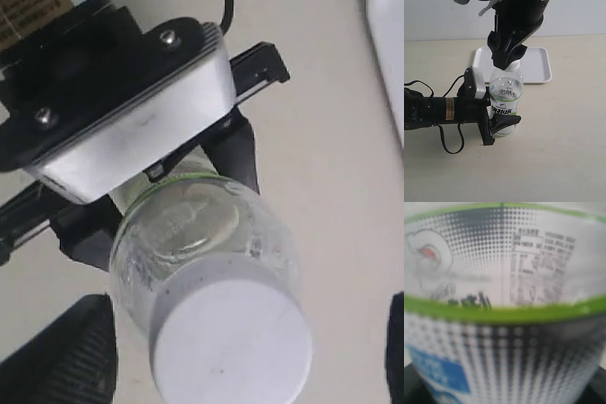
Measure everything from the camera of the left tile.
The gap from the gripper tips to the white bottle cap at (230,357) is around 0.010 m.
